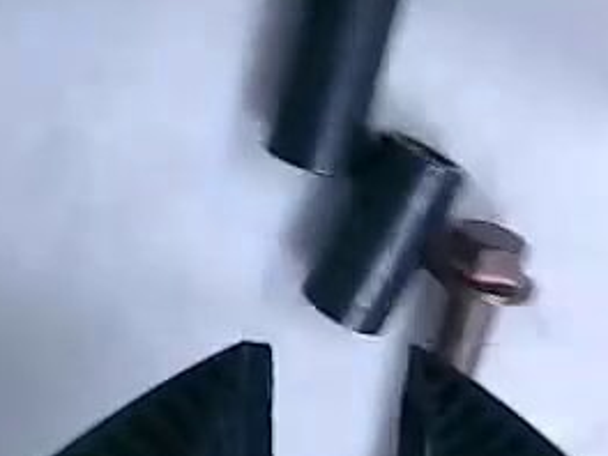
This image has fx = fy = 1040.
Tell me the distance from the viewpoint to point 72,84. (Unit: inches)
7.7 inches

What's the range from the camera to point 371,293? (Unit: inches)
7.3 inches

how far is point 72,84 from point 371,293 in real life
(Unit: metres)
0.069 metres

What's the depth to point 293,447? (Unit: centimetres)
21.1 centimetres

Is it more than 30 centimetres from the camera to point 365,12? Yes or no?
No

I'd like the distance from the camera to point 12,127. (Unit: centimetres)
20.0 centimetres

